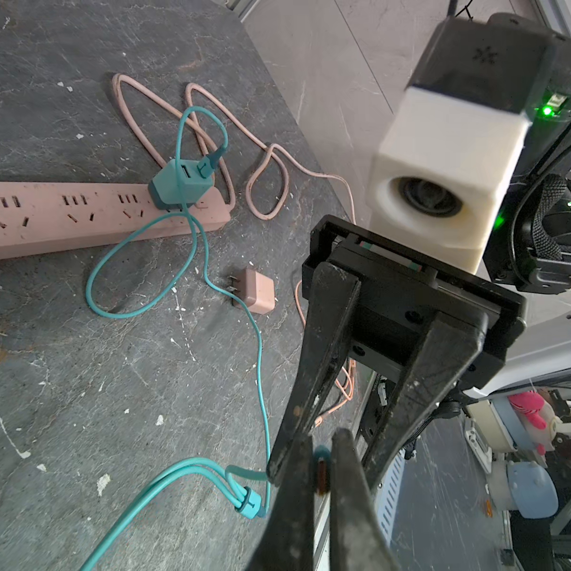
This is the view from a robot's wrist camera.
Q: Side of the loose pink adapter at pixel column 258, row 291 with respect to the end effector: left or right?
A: left
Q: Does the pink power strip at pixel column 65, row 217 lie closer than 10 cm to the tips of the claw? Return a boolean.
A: false
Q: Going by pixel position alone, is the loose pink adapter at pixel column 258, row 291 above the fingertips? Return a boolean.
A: true
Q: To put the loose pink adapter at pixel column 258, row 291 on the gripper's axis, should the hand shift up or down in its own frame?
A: down
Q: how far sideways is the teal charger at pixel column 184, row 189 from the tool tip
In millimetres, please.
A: left by 126 mm
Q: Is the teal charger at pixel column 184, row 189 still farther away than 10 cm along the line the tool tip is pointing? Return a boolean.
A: true
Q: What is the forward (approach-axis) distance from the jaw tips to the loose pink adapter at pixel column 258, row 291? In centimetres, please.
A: 26.2 cm
